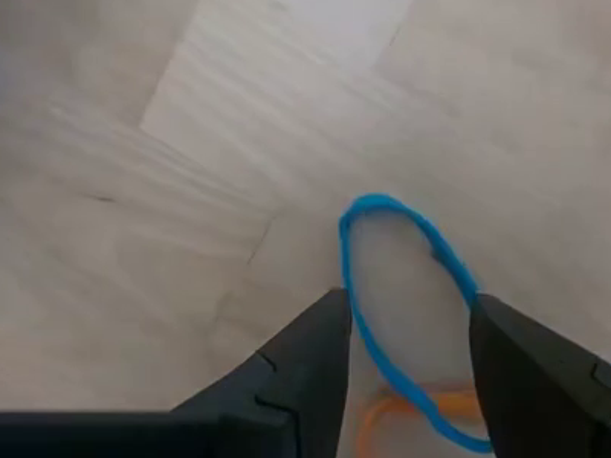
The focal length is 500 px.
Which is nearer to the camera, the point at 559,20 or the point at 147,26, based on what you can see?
the point at 559,20

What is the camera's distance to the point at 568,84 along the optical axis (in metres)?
0.120

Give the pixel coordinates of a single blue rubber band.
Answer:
[404,277]

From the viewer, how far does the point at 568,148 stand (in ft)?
0.402

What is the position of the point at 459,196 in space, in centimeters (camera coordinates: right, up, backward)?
(4.2, 0.9, -13.0)

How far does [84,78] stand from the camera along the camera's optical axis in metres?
0.147

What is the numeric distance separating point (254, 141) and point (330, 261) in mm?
40

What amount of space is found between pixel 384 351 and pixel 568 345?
71 millimetres

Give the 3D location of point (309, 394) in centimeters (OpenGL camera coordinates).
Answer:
(0.1, -2.1, -6.4)

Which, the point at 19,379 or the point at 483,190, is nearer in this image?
the point at 483,190

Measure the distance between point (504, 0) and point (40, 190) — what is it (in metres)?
0.141

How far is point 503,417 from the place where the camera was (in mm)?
82

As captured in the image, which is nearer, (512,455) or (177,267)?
(512,455)

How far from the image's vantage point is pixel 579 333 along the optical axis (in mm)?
129

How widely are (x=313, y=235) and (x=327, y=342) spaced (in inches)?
2.51

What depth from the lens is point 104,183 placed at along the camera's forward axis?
0.151m

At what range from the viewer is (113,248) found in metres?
0.153

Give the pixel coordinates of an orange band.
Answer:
(404, 429)

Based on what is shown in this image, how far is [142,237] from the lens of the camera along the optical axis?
15.1 centimetres
